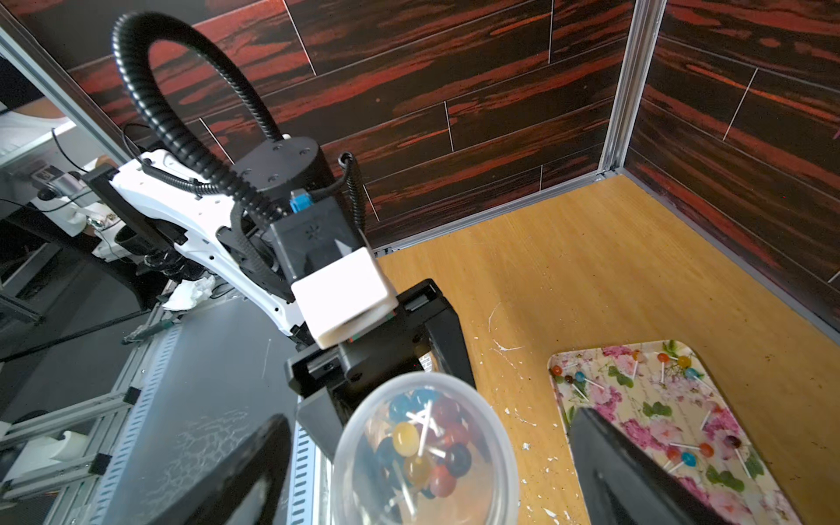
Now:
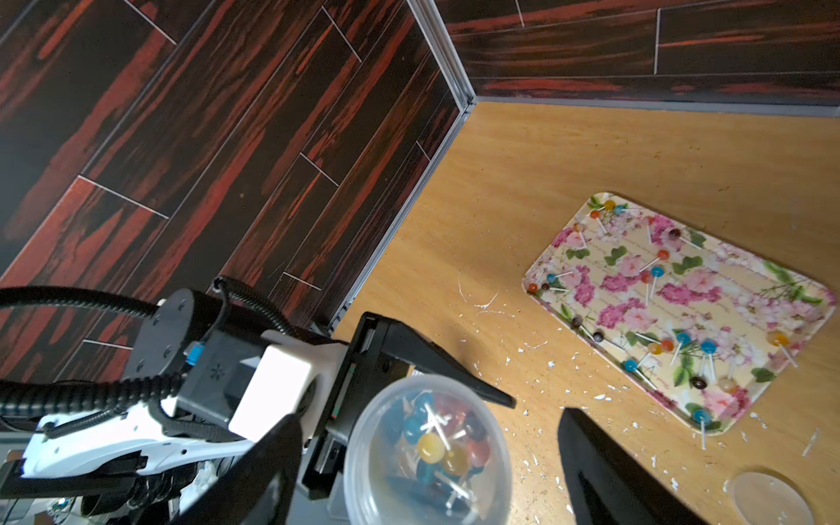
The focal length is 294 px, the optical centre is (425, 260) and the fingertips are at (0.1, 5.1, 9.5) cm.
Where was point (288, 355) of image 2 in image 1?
[375, 269]
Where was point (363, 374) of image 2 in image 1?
[397, 328]
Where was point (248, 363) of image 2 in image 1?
[340, 247]
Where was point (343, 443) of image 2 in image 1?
[342, 366]
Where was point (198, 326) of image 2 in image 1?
[305, 178]
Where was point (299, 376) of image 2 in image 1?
[372, 296]
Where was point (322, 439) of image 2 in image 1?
[328, 348]
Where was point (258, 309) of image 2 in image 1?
[352, 203]
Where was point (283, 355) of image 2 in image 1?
[371, 266]
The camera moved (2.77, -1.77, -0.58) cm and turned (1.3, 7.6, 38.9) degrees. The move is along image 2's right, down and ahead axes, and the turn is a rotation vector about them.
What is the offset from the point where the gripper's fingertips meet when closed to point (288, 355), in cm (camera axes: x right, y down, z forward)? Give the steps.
In image 1: (375, 269)
Lens distortion: small
Corrected for the turn = (375, 269) rotated by (-1.3, -7.6, -38.9) degrees = (356, 319)
Disparity in x = 356 - 288 = 68 px
Pixels from centre = 356 - 425 = -69 px
Depth = (focal length * move right - pixels from centre * move ahead) / disparity = (294 * 2.77 - (-69) * (-0.58)) / 68 = (814.38 - 40.02) / 68 = 774.36 / 68 = 11.4 cm
Right of the camera ~ -5.3 cm
Down from the camera ~ 3.4 cm
Offset = (right, down, depth) - fingertips = (-5.3, 3.4, 11.4) - (0.1, 5.1, 9.5) = (-5.4, -1.7, 1.9) cm
Would the fingertips close on that exact spot? no
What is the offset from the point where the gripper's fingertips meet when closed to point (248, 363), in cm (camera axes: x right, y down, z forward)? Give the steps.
In image 1: (340, 247)
Lens distortion: small
Corrected for the turn = (340, 247) rotated by (-1.3, -7.6, -38.9) degrees = (312, 325)
Disparity in x = 312 - 248 = 64 px
Pixels from centre = 312 - 425 = -113 px
Depth = (focal length * move right - pixels from centre * move ahead) / disparity = (294 * 2.77 - (-113) * (-0.58)) / 64 = (814.38 - 65.54) / 64 = 748.84 / 64 = 11.7 cm
Right of the camera ~ -7.1 cm
Down from the camera ~ 3.8 cm
Offset = (right, down, depth) - fingertips = (-7.1, 3.8, 11.7) - (0.1, 5.1, 9.5) = (-7.2, -1.3, 2.2) cm
Would the fingertips close on that exact spot? no
